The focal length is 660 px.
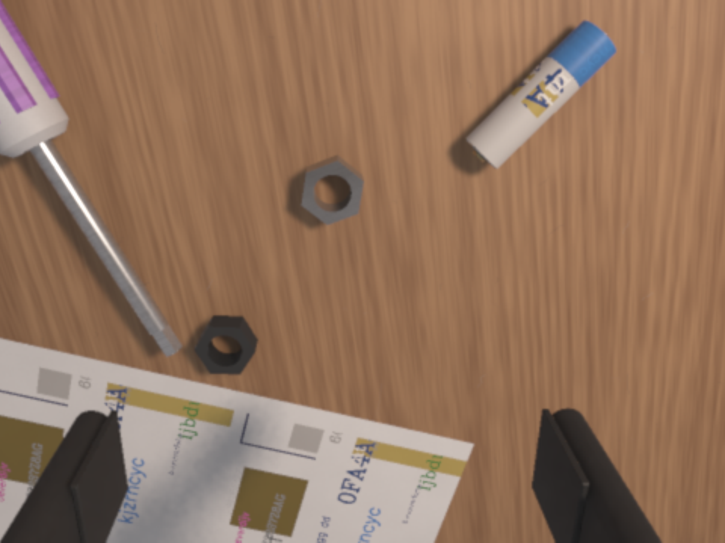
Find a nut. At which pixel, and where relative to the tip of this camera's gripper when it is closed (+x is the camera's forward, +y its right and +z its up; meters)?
[221,358], offset (0.116, -0.047, 0.002)

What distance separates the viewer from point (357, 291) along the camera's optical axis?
24.1 cm

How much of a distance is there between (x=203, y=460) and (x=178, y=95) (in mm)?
145

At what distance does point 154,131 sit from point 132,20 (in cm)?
3.5

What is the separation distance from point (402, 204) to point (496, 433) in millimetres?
104

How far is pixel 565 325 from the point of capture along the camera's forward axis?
25.0 centimetres

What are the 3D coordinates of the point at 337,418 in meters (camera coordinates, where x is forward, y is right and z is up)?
(0.260, -0.010, -0.058)

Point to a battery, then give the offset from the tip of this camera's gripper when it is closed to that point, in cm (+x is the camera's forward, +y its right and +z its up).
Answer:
(541, 94), offset (7.8, 6.1, 8.9)

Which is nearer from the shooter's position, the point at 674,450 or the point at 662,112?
the point at 662,112

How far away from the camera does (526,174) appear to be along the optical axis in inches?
9.00

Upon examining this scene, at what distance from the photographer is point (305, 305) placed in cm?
24.2

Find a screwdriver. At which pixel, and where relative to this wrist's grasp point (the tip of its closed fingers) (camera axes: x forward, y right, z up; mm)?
[21,118], offset (63, -95, 80)

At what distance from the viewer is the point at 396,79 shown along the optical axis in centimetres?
21.5

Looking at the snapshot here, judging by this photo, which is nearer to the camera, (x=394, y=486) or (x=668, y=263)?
(x=668, y=263)

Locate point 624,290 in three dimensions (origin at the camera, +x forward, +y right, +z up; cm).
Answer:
(24.6, 9.6, -0.7)

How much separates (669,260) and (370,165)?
114 millimetres

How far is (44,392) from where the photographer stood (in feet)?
0.820

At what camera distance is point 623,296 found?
0.811 ft

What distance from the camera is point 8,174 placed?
0.719ft
